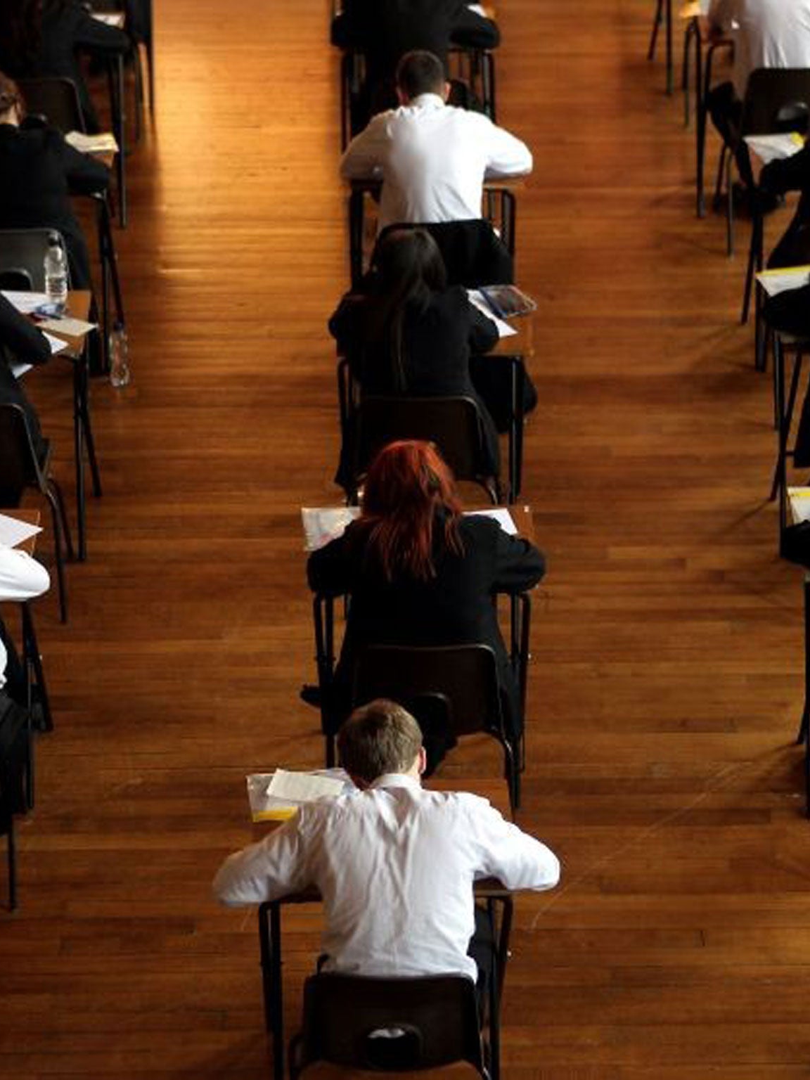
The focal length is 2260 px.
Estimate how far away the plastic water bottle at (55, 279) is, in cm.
778.5
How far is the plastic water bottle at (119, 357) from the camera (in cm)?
856.2
